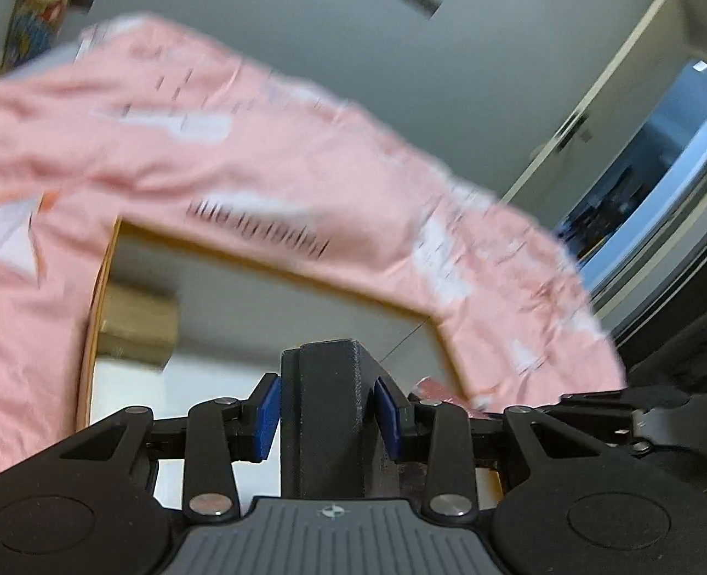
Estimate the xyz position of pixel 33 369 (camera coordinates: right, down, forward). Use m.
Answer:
(-0.205, 0.054, 0.200)

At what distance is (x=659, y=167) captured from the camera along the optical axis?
10.524ft

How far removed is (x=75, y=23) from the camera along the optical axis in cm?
127.9

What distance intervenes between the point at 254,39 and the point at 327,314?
173.3 cm

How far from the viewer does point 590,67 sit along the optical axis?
172.9 cm

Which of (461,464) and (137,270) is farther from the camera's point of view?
(137,270)

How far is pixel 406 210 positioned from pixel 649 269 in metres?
2.008

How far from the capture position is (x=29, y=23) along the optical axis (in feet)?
3.451

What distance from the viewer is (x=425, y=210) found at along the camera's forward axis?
24.86 inches

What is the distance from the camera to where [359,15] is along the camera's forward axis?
1.582 metres

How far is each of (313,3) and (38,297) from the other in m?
1.818

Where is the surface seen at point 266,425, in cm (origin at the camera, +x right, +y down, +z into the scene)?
(-2.4, 3.8, 10.7)

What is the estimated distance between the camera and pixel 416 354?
1.316 ft

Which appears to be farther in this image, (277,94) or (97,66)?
(277,94)

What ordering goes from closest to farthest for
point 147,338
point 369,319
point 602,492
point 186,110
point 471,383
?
point 602,492, point 147,338, point 369,319, point 471,383, point 186,110

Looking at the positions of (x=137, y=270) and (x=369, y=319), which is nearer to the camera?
(x=137, y=270)

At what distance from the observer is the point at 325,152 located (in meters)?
0.551

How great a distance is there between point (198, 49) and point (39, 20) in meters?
1.230

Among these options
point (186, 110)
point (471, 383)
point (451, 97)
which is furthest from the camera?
point (451, 97)

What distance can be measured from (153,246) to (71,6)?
198.7 cm

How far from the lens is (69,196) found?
11.65 inches

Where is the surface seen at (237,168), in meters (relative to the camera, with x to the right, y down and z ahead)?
(-0.142, -0.147, 0.473)

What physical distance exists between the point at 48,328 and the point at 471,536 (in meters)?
0.287
